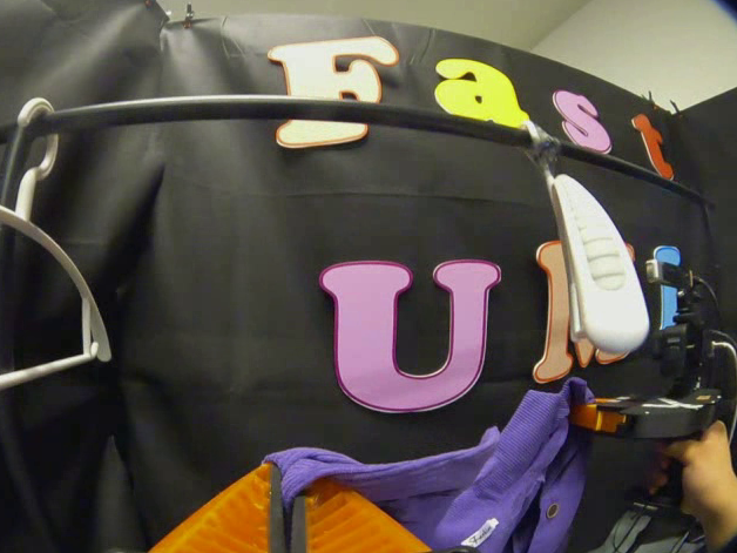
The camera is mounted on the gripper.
the black rail at (263, 109) z-depth:
18.7 cm.
depth order the point at (60, 412) vs the point at (187, 184) - farther:
The point at (187, 184).
closer: the point at (340, 369) or the point at (511, 191):
The point at (340, 369).
